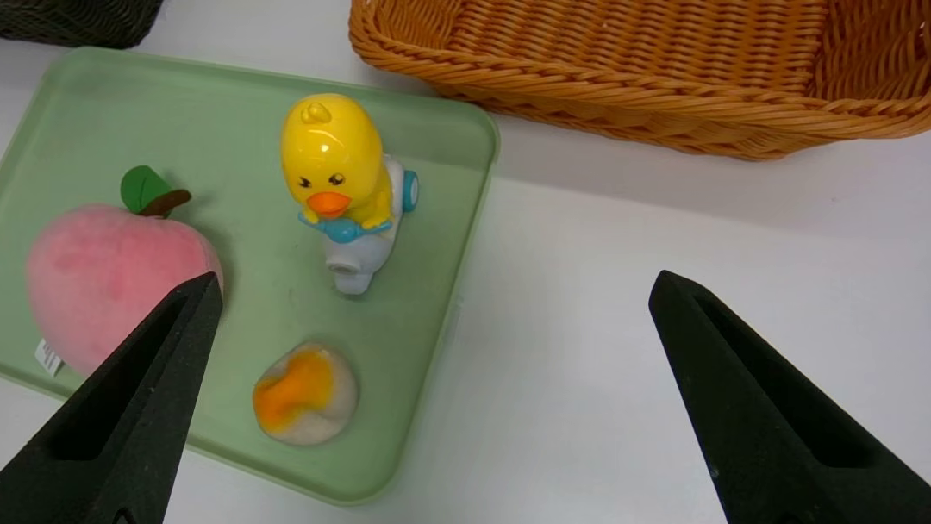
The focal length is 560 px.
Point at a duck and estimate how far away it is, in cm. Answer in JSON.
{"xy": [333, 152], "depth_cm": 26.5}
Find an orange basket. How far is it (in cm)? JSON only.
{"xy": [551, 71], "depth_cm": 28.2}
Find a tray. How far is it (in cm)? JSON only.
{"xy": [129, 109], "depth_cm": 45.3}
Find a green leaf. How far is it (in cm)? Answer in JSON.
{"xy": [145, 186], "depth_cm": 36.7}
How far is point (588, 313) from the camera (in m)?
0.335
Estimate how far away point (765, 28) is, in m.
0.348
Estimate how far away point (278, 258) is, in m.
0.385
